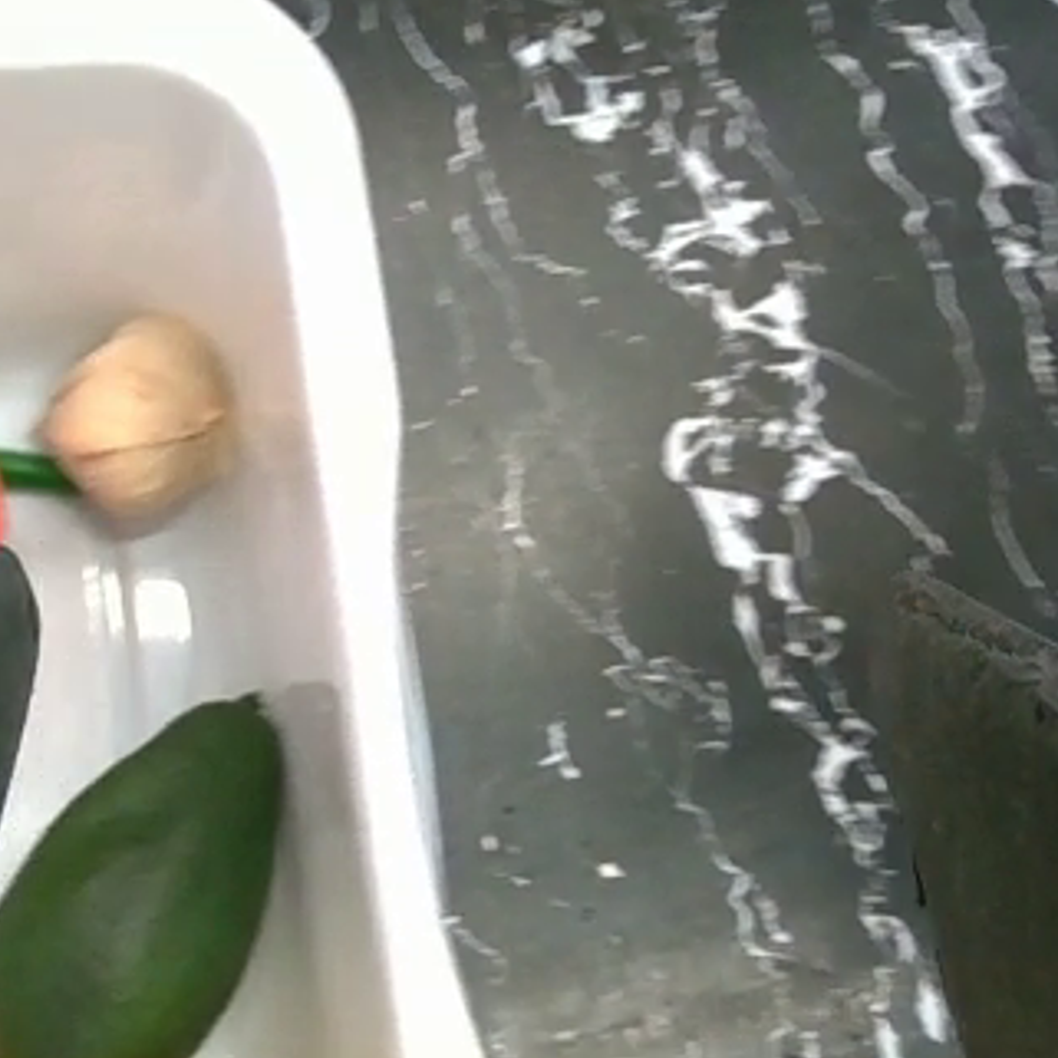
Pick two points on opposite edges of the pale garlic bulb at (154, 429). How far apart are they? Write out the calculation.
Physical size ≈ 4.3 cm
Opposite edges: (93, 353), (200, 486)
Apparent size = √((200 − 93)² + (486 − 353)²) = 171 px
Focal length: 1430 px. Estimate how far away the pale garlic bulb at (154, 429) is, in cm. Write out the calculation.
Depth = focal length × physical size ÷ apparent size = 1430 × 4.3 ÷ 171 = 36.0 cm
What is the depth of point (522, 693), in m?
0.399
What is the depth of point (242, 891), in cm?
32.9
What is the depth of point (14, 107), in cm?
28.0
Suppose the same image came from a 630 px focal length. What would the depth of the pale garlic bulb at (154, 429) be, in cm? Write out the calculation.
Depth = focal length × physical size ÷ apparent size = 630 × 4.3 ÷ 171 = 15.8 cm
